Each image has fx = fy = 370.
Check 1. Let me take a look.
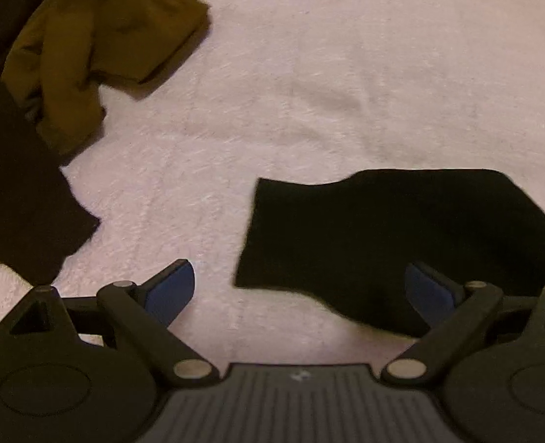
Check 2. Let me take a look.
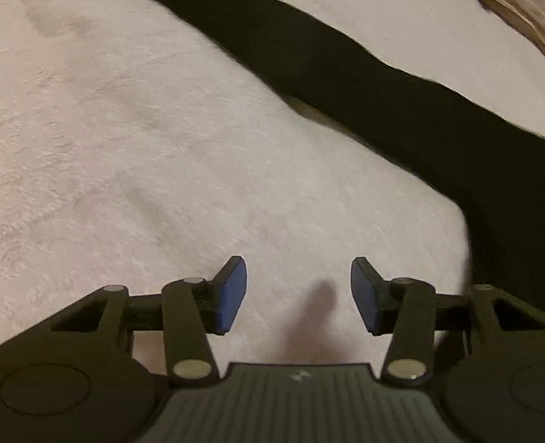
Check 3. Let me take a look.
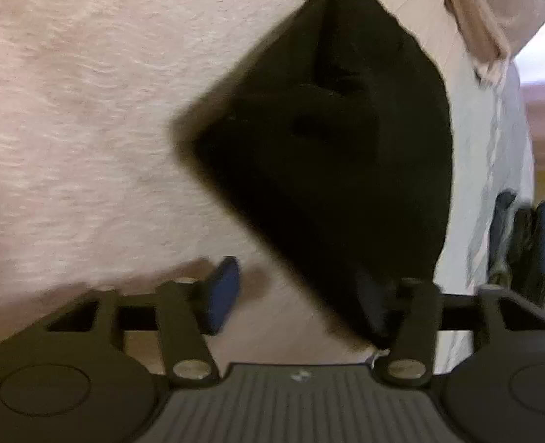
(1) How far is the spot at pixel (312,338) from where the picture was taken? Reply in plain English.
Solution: That's 24.2 cm.
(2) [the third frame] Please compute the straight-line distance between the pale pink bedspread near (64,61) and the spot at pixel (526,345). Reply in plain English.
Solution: 17.8 cm
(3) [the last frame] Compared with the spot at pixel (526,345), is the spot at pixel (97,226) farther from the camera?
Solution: Yes.
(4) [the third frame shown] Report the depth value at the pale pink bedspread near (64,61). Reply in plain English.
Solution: The depth is 12.2 cm.
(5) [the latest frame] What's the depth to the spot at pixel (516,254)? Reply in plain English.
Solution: The camera is 60.7 cm from the spot at pixel (516,254).
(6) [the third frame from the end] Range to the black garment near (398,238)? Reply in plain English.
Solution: 20.4 cm or so.
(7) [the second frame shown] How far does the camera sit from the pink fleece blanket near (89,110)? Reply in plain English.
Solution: 22.5 cm.
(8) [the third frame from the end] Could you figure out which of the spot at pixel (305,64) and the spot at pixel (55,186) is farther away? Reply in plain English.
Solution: The spot at pixel (305,64), by depth.
